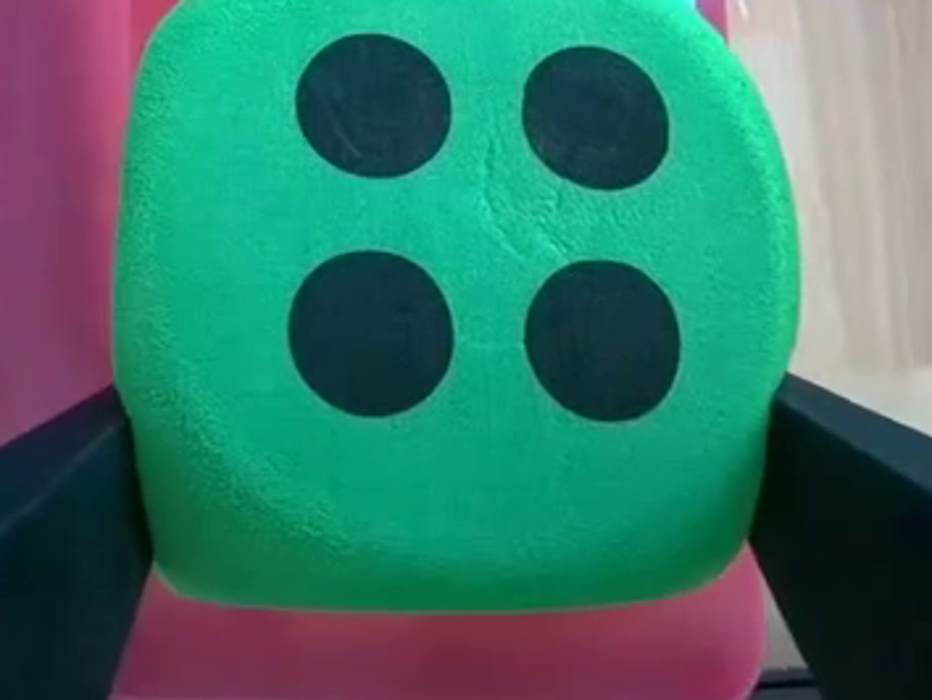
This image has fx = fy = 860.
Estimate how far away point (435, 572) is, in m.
0.09
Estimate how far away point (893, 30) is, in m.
0.25
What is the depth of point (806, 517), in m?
0.09
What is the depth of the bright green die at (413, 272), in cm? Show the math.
Physical size ≈ 7.2 cm
Edges: (114, 272), (799, 272)
Apparent size = 799 - 114 = 685 px
Depth = focal length × physical size / apparent size = 860 × 7.2 / 685 = 9.0 cm
